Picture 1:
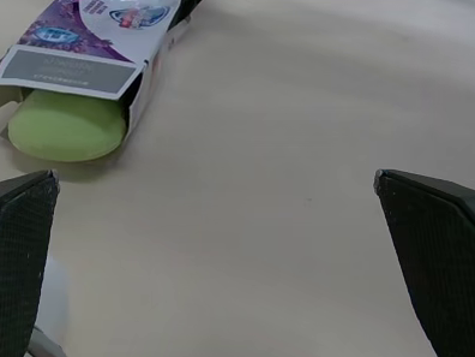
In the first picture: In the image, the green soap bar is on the left.
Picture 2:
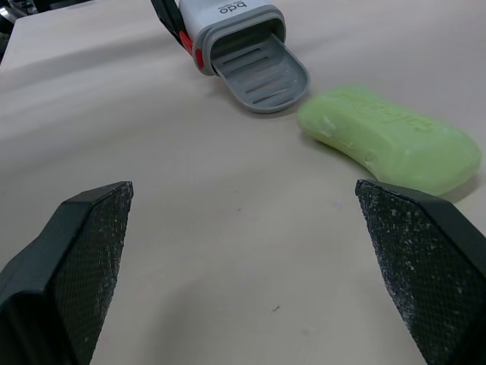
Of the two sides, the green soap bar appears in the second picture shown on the right.
